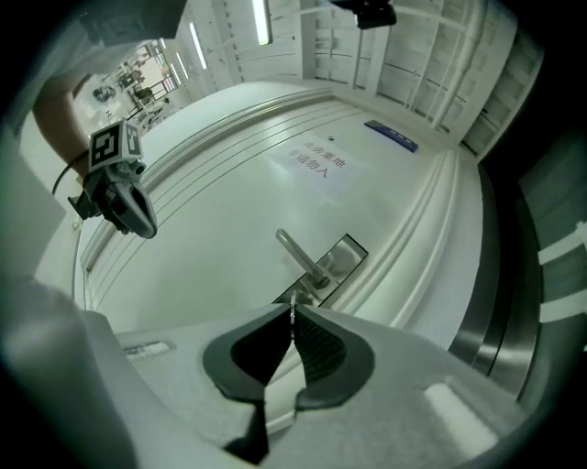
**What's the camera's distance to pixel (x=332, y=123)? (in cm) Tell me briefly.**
Pixel (x=332, y=123) sits 57.5 cm from the camera.

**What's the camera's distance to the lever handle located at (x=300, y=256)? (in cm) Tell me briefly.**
The lever handle located at (x=300, y=256) sits 24.1 cm from the camera.

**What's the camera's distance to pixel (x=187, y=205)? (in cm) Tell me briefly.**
Pixel (x=187, y=205) sits 40.4 cm from the camera.

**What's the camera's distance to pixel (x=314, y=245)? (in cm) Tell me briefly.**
Pixel (x=314, y=245) sits 32.0 cm from the camera.

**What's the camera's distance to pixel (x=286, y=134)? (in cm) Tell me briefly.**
Pixel (x=286, y=134) sits 53.7 cm from the camera.

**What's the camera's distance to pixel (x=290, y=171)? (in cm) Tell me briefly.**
Pixel (x=290, y=171) sits 42.8 cm from the camera.

